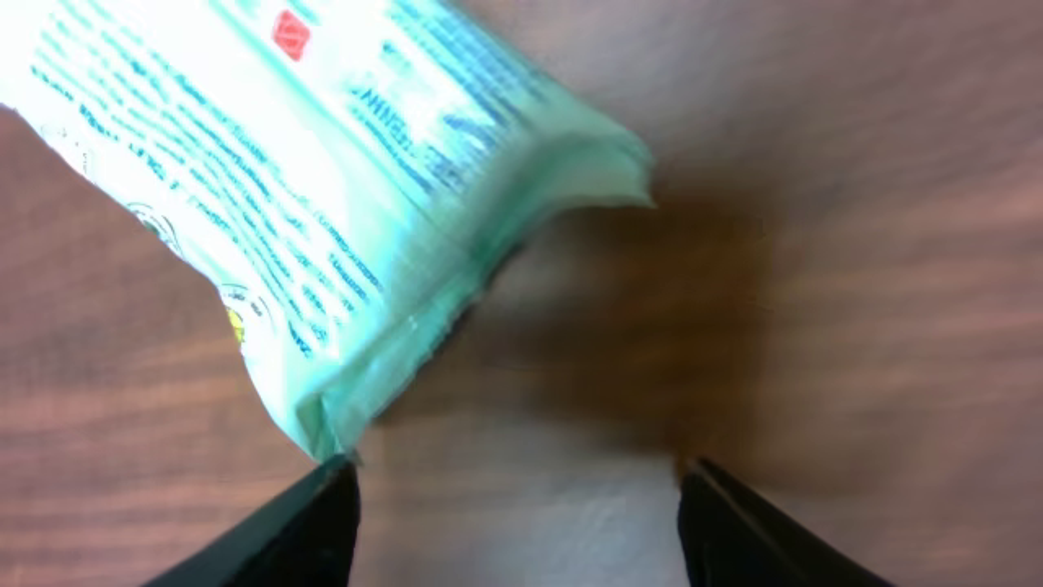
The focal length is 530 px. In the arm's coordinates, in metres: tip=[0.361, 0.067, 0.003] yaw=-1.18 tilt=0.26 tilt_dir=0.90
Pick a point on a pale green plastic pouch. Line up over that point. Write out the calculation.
Pale green plastic pouch: at (331, 141)
Going straight down, the gripper lands at: (524, 451)
Gap right in the image: about -0.034 m
Gap up in the image: about 0.060 m
Image right, in the arm's axes = (cos(yaw), sin(yaw)) = (cos(-1.18), sin(-1.18)) = (0.381, -0.925)
Image up, in the arm's axes = (-sin(yaw), cos(yaw)) = (0.925, 0.381)
Move = gap right * image right + gap up * image up = -0.034 * (0.381, -0.925) + 0.060 * (0.925, 0.381) = (0.043, 0.054) m
Goal = tip + move = (0.361, 0.067) + (0.043, 0.054) = (0.404, 0.121) m
Distance to move = sqrt(0.043^2 + 0.054^2) = 0.069 m
Lined up before moving (within 0.02 m)? 0.069 >= 0.02, so no
